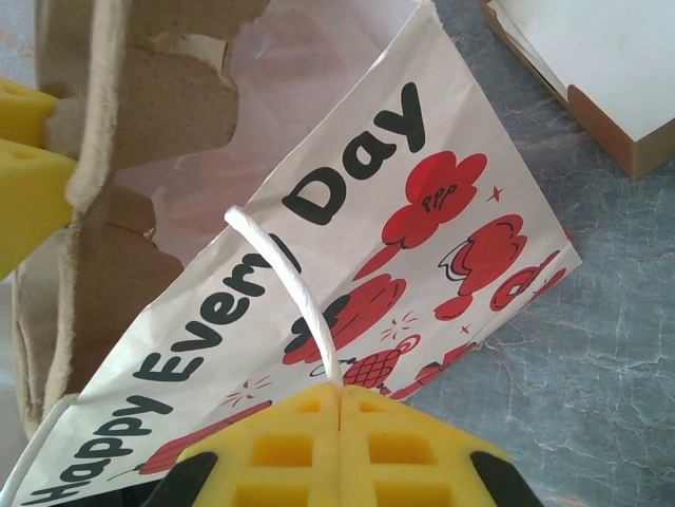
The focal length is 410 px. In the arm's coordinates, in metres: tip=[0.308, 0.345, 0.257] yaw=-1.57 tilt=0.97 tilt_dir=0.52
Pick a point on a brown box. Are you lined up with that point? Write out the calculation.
Brown box: pixel (643, 155)
Going straight down, the gripper lands at: (549, 398)
Gap right in the image ≈ 0.082 m
Gap up in the image ≈ 0.139 m
Image right, in the arm's axes = (cos(yaw), sin(yaw)) = (cos(-1.57), sin(-1.57)) = (0.001, -1.000)
Image up, in the arm's axes = (-sin(yaw), cos(yaw)) = (1.000, 0.001)
Move = gap right × image right + gap up × image up = 0.082 × (0.001, -1.000) + 0.139 × (1.000, 0.001) = (0.139, -0.082) m
Target = tip + move = (0.308, 0.345) + (0.139, -0.082) = (0.447, 0.263) m
Distance to move = √(0.139² + (-0.082)²) = 0.161 m
Lined up (within 0.02 m)? 0.161 ≥ 0.02, so no
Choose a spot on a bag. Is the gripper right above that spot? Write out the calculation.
Bag: pixel (408, 211)
Going straight down, the gripper lands at: (549, 398)
Gap right in the image ≈ 0.009 m, ignoring height (the point only appears left of the landing spot because of the viewpoint)
Gap up in the image ≈ 0.053 m
Image right, in the arm's axes = (cos(yaw), sin(yaw)) = (cos(-1.57), sin(-1.57)) = (0.001, -1.000)
Image up, in the arm's axes = (-sin(yaw), cos(yaw)) = (1.000, 0.001)
Move = gap right × image right + gap up × image up = 0.009 × (0.001, -1.000) + 0.053 × (1.000, 0.001) = (0.053, -0.009) m
Target = tip + move = (0.308, 0.345) + (0.053, -0.009) = (0.361, 0.336) m
Distance to move = √(0.053² + (-0.009)²) = 0.054 m
Lined up (within 0.02 m)? 0.054 ≥ 0.02, so no
